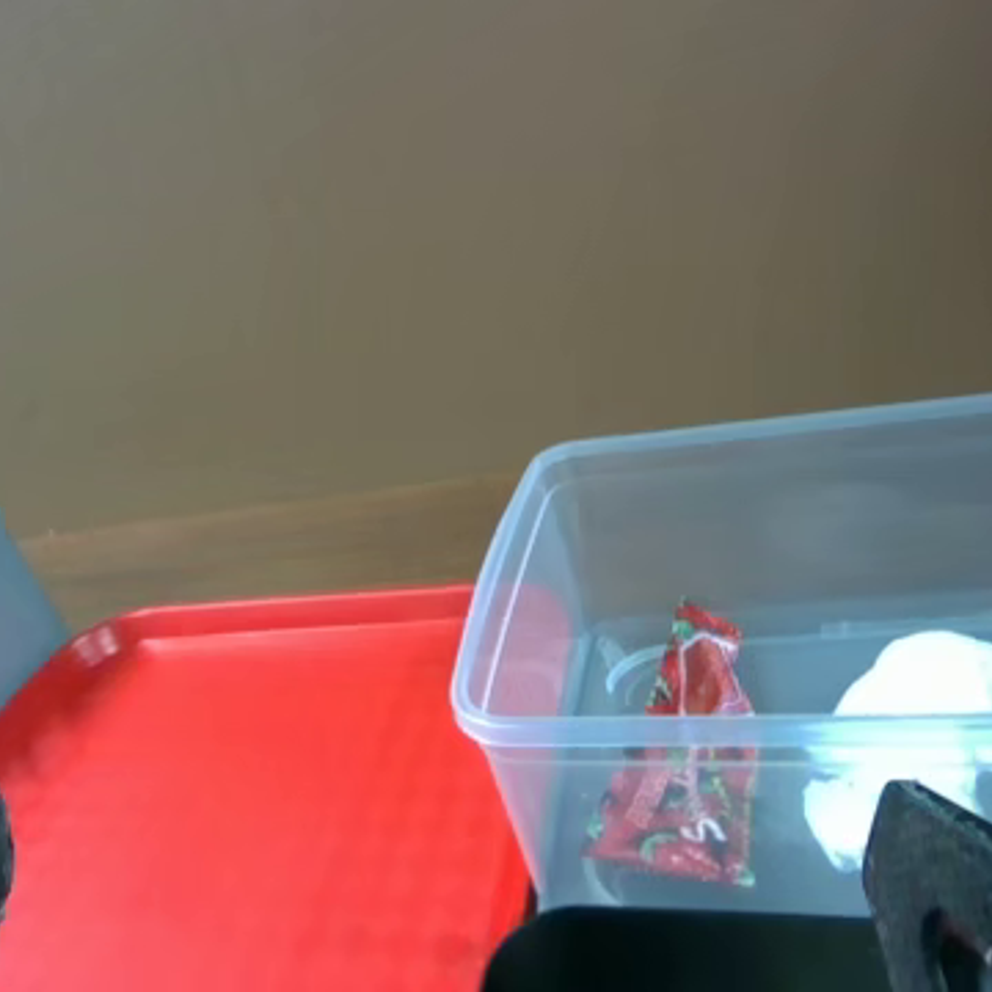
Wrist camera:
The separation between the fingertips and the red wrapper located at (x=670, y=828) measures 17.5 cm.
